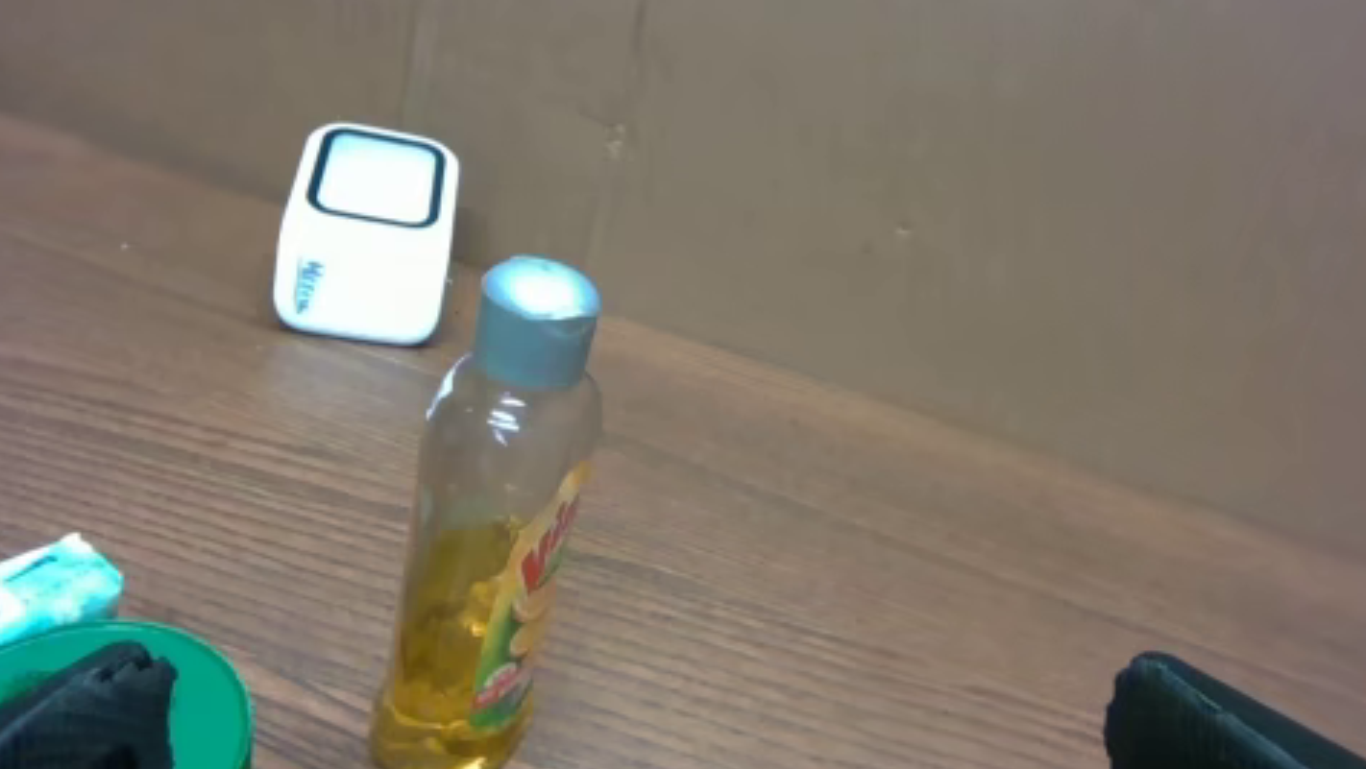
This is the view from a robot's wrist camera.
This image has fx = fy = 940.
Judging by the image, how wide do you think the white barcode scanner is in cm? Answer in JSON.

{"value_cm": 8.7}

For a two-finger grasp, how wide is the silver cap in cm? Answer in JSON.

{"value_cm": 2.8}

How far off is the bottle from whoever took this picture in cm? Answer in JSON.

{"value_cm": 23.9}

